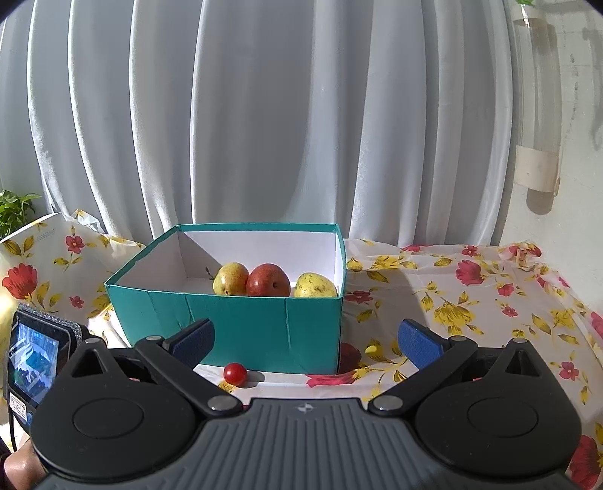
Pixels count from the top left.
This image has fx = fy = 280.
**Depth reading at the yellow speckled fruit seen at (316, 285)?**
38.1 cm

**Distance from camera: which is greater, the white curtain seen at (263, 113) or the yellow-green pear seen at (229, 280)?**
the white curtain

**Give an estimate of the distance between the red apple seen at (268, 280) and the white curtain seen at (263, 113).**
32.6 cm

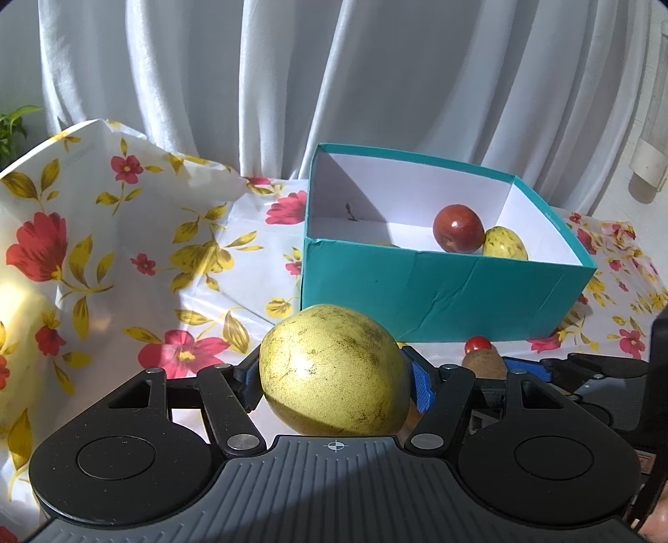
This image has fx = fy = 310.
**Depth reading at the small yellow fruit seen at (504, 245)?**
34.1 cm

**Distance from camera: which is greater, the point at (483, 44) or the flowered tablecloth seen at (126, 267)?**
the point at (483, 44)

**Give an estimate of the distance between the point at (393, 188) and the large yellow-green fruit seen at (335, 369).**
34.7 cm

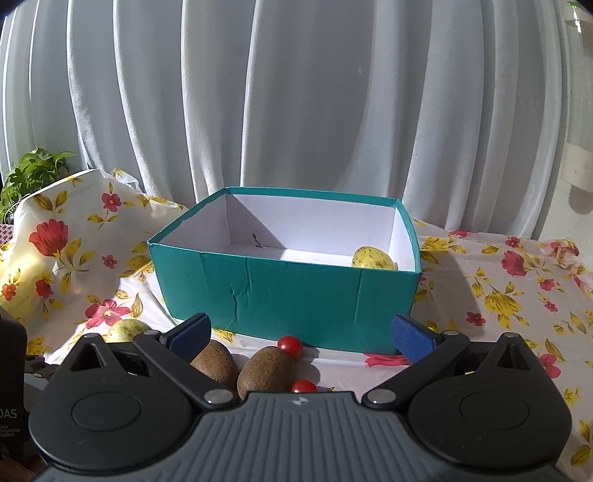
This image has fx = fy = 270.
**Depth reading at the white pleated curtain seen at (297, 104)?**
47.1 cm

**Distance from camera: which is greater, the point at (173, 278) or the point at (125, 118)?**
the point at (125, 118)

**Give an estimate of the distance between the point at (125, 118) and the white pleated curtain seen at (297, 104).**
36.8 cm

